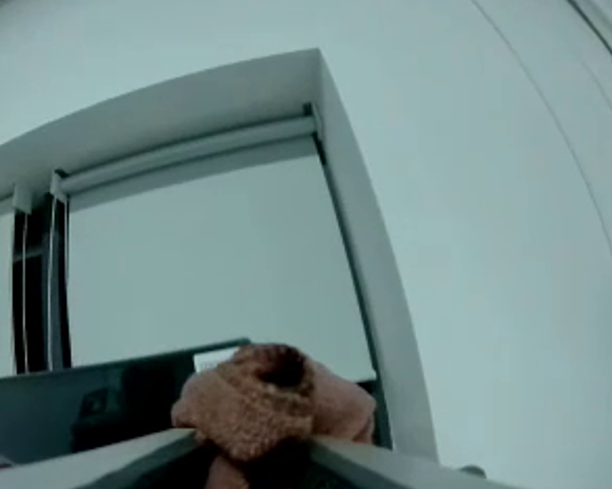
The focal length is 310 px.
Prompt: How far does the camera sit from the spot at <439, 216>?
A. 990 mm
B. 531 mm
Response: B

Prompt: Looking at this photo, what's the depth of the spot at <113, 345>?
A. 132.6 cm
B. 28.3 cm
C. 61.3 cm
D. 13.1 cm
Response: C

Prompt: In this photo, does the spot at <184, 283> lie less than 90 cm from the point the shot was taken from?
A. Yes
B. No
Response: A

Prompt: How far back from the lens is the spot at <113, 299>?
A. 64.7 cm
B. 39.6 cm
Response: A

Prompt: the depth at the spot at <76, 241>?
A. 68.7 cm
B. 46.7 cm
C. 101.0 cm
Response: A

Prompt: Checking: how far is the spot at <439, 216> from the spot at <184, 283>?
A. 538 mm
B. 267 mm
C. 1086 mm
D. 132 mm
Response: A

